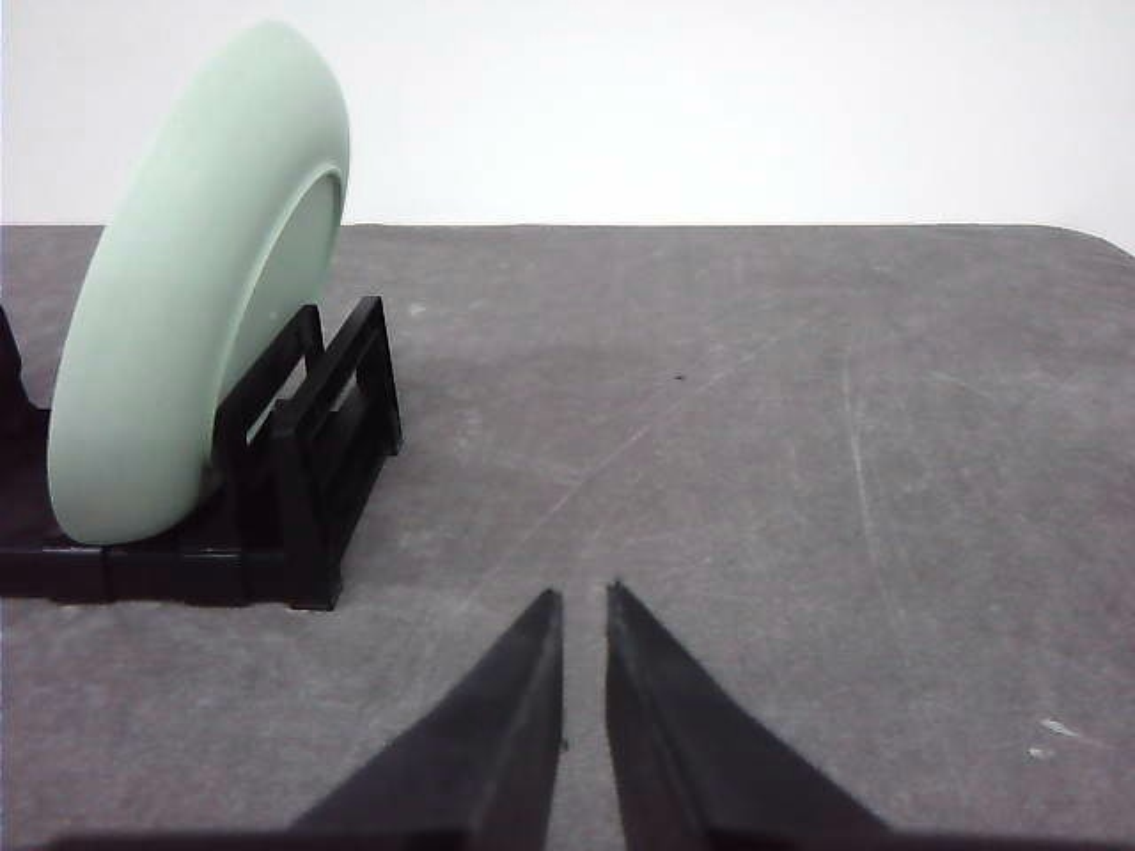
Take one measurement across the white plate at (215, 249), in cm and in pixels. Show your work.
Actual span ≈ 17.6 cm
Edge pixels: (65, 530), (321, 60)
Span in the image = √((321 - 65)² + (530 - 60)²) = 535 px
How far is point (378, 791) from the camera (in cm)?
7.2
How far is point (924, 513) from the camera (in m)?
0.35
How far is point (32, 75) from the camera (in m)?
0.65
